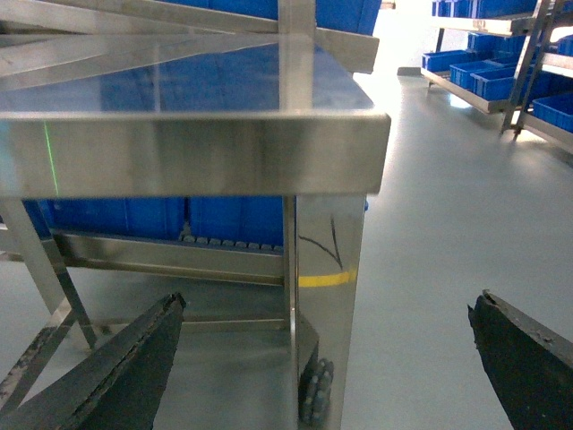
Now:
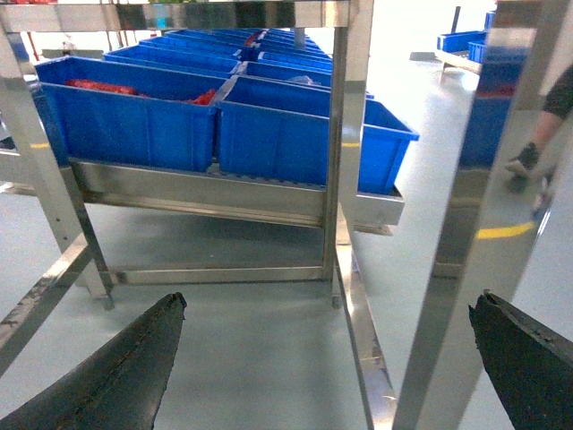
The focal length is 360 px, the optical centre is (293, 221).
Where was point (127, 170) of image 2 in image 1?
[106, 240]
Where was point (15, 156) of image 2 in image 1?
[4, 230]
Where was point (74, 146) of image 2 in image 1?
[59, 217]
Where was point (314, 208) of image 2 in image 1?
[275, 269]
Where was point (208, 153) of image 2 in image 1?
[179, 221]
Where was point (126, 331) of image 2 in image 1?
on the gripper
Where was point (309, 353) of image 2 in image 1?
[268, 403]
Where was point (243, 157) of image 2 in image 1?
[212, 224]
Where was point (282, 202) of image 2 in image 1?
[246, 265]
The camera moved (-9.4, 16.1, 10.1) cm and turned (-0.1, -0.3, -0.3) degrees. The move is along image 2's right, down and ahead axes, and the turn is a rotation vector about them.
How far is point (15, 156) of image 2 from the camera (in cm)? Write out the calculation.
Same point in image 1: (4, 230)
Lens distortion: small
Corrected for the turn = (4, 230) rotated by (0.1, 0.3, 0.3) degrees = (7, 228)
Disparity in y = 228 - 156 = 72 px
Pixels from centre = 228 - 221 = 7 px
Depth = (focal length × move down - pixels from centre × move ahead) / disparity = (360 × 16.1 - 7 × 10.1) / 72 = (5796 - 70.7) / 72 = 5725.3 / 72 = 79.5 cm
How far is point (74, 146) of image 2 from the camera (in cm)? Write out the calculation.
Same point in image 1: (59, 217)
Lens distortion: small
Corrected for the turn = (59, 217) rotated by (0.1, 0.3, 0.3) degrees = (62, 215)
Disparity in y = 215 - 146 = 69 px
Pixels from centre = 215 - 221 = -6 px
Depth = (focal length × move down - pixels from centre × move ahead) / disparity = (360 × 16.1 - (-6) × 10.1) / 69 = (5796 - (-60.6)) / 69 = 5856.6 / 69 = 84.9 cm
